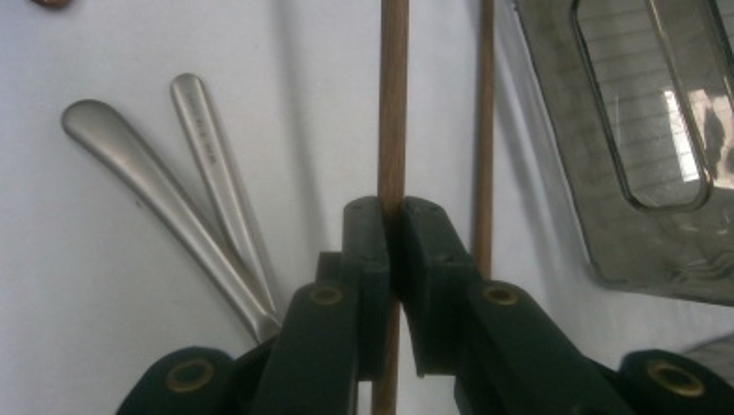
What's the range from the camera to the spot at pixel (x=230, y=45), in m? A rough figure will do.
0.16 m.
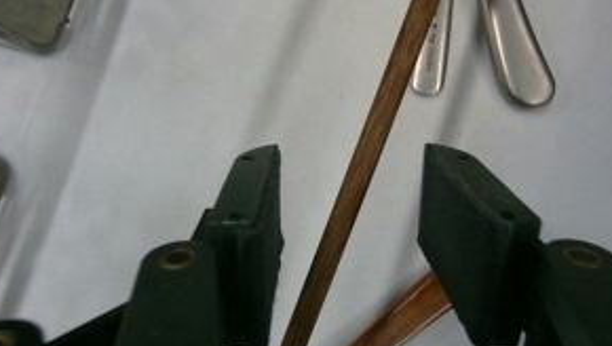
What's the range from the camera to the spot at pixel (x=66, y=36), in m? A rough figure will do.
0.19 m.
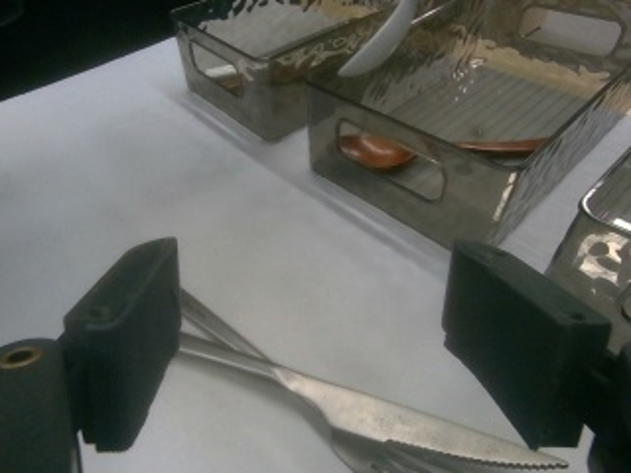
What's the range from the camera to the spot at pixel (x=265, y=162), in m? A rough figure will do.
0.36 m.
